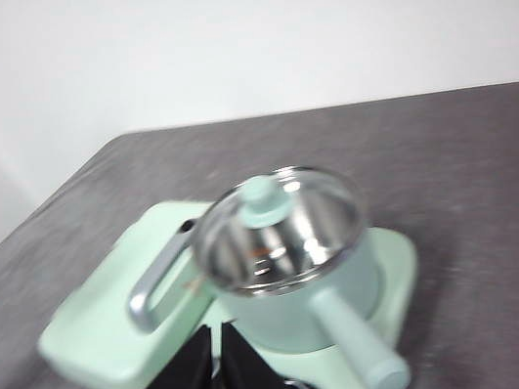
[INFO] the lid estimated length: 15 cm
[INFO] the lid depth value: 38 cm
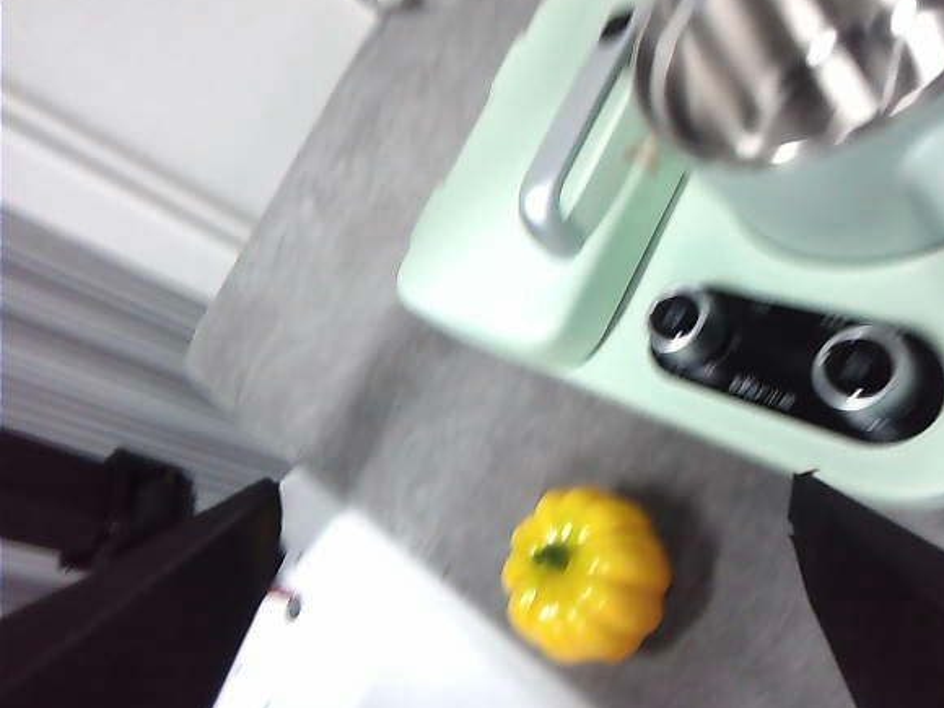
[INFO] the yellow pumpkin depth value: 34 cm
